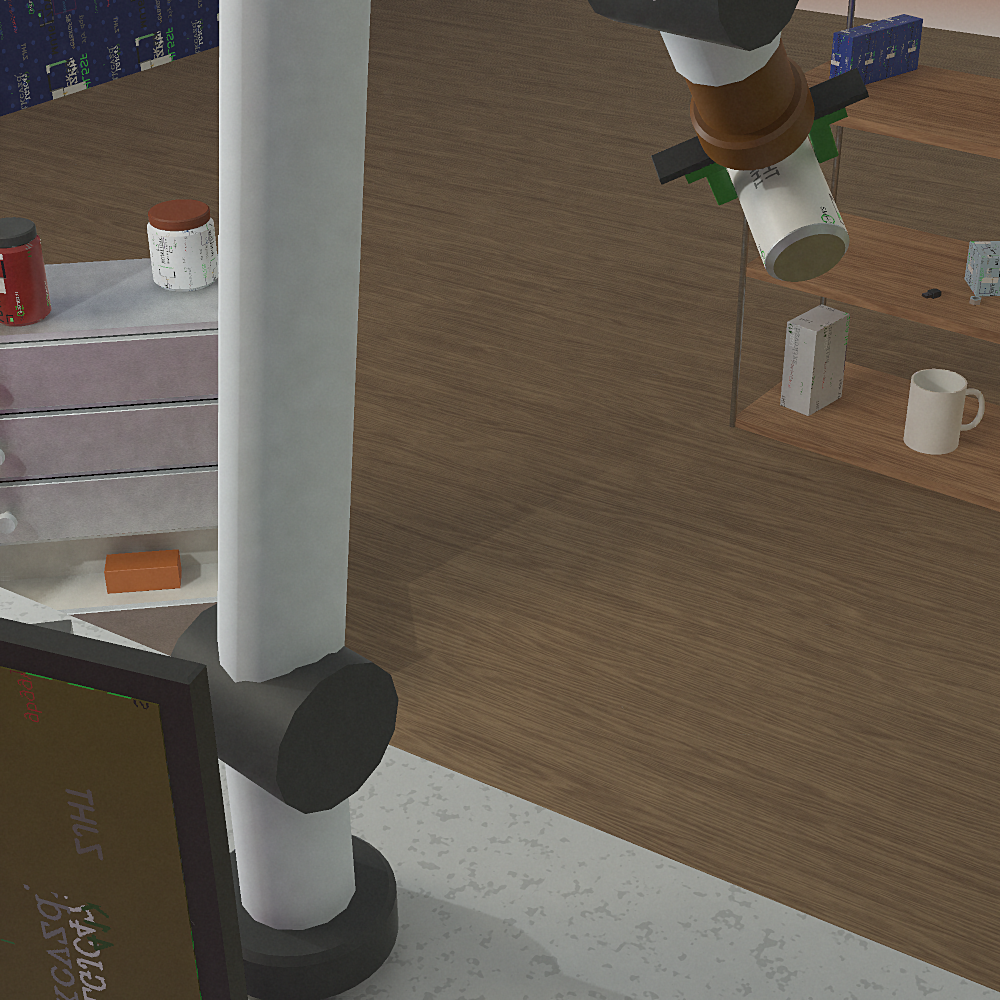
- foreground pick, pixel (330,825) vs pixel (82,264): pixel (330,825)
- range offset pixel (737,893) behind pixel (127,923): 1.8 feet
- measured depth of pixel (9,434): 7.0 feet
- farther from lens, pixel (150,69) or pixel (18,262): pixel (150,69)
